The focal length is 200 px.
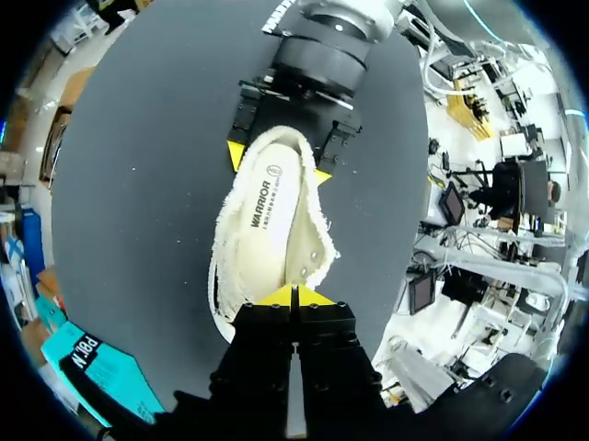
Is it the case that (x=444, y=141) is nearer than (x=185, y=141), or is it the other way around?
(x=185, y=141)

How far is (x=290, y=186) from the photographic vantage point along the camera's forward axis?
0.21 metres

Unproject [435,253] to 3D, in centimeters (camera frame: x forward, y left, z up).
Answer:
(89.1, -79.6, -21.6)

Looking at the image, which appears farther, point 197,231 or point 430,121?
point 430,121

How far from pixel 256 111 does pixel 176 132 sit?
0.11 m

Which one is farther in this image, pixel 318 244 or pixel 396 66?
pixel 396 66

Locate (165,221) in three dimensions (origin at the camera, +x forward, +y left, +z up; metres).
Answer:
(0.199, 0.160, -0.008)

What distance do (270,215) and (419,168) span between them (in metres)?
0.27

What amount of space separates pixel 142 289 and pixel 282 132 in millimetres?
274

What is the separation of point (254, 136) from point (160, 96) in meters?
0.16

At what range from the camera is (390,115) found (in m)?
0.26

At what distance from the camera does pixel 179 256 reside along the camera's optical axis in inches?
8.10

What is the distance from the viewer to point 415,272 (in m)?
0.99

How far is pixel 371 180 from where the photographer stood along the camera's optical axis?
260 mm

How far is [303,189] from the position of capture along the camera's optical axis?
197mm

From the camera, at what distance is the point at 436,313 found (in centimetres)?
151.2

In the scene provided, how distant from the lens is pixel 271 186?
0.20 m

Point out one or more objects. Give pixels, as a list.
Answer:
- tongue (262, 268)
